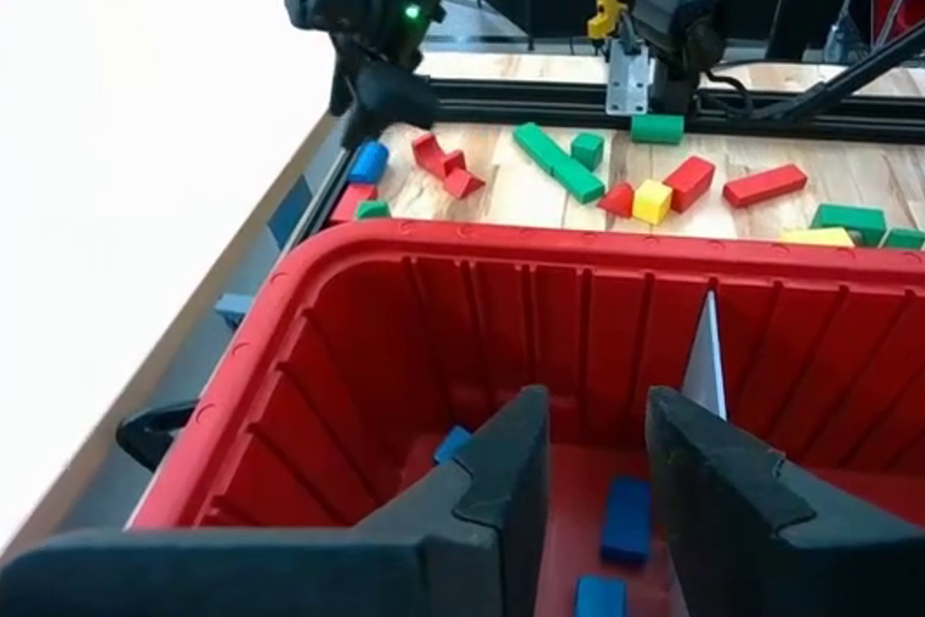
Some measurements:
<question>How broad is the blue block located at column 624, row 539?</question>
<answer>2.9cm</answer>
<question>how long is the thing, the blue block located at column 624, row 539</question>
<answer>5.4cm</answer>
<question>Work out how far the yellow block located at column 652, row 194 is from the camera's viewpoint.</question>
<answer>57.9cm</answer>
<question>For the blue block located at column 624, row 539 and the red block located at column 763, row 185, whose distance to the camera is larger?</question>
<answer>the red block</answer>
